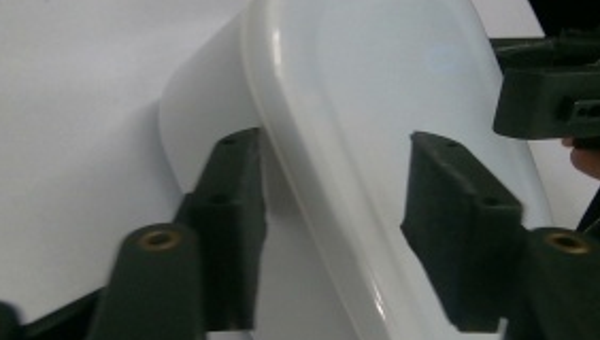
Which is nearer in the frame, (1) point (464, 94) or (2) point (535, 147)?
(1) point (464, 94)

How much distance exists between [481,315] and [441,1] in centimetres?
11.5

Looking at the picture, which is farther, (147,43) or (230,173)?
(147,43)

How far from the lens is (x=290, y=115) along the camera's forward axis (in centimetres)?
9.5

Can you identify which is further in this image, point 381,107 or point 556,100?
point 556,100

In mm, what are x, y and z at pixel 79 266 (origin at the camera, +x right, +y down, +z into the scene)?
(-59, 26, 123)

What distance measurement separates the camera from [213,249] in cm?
7.5

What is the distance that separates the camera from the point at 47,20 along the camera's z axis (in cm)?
13.9

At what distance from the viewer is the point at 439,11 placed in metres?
0.15

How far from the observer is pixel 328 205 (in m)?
0.10

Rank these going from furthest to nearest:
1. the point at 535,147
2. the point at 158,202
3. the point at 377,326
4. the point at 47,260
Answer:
the point at 535,147, the point at 158,202, the point at 47,260, the point at 377,326

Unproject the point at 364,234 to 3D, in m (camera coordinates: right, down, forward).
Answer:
(0.014, 0.014, 0.099)

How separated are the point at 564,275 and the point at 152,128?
0.415 feet

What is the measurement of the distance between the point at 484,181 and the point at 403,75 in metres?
0.06

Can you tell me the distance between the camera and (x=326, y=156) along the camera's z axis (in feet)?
0.32

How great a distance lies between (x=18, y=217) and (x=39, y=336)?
0.225ft

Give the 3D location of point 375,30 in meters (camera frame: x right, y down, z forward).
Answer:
(0.019, -0.036, 0.119)

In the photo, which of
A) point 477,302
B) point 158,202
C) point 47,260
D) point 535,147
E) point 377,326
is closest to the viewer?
point 477,302

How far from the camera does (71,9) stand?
14.5 cm

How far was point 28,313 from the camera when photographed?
113 mm

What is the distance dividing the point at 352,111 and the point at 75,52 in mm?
91

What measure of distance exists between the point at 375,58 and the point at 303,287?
0.196ft

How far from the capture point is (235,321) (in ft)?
0.26
